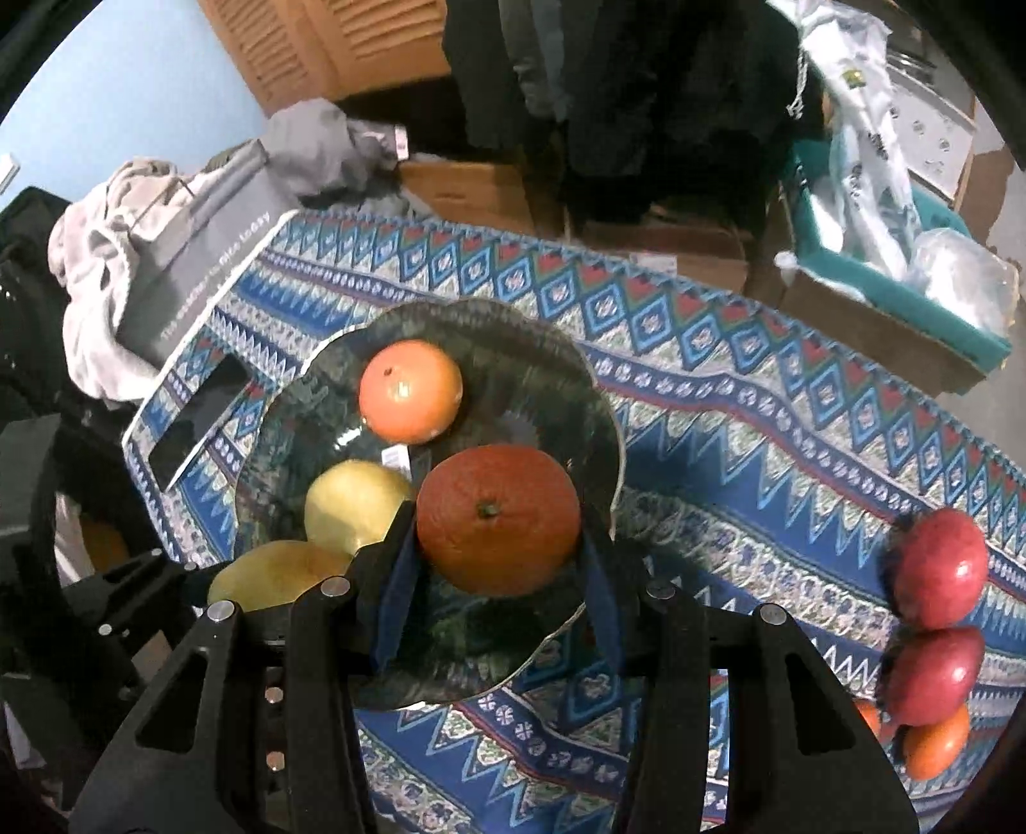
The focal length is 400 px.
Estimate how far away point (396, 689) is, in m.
0.144
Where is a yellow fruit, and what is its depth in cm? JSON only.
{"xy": [354, 502], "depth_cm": 18.8}
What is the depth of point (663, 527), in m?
0.171
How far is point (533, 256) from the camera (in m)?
0.289
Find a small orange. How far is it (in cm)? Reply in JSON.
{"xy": [411, 386], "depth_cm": 22.8}
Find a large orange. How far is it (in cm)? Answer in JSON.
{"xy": [497, 510], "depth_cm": 9.4}
